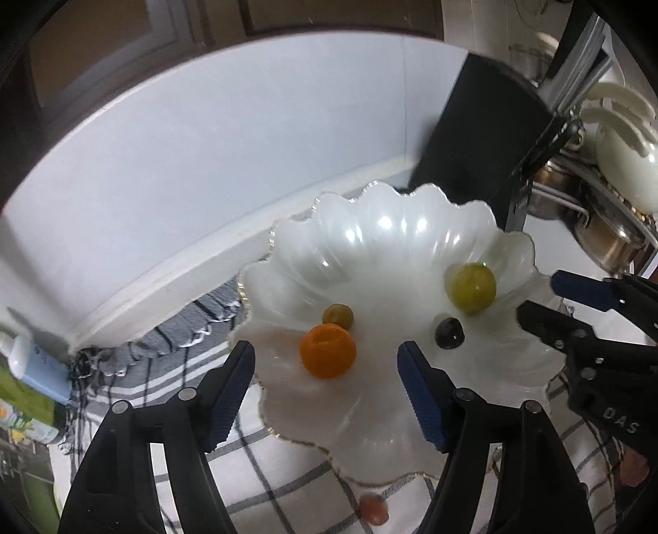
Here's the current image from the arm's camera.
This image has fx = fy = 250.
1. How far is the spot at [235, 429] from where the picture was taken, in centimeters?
18.4 centimeters
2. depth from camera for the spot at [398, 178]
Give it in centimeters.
33.3 centimeters
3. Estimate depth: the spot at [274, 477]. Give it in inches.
6.1 inches
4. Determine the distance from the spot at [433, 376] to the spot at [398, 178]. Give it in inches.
12.4 inches
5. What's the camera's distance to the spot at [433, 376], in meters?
0.085 meters
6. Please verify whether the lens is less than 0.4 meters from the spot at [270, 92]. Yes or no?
Yes
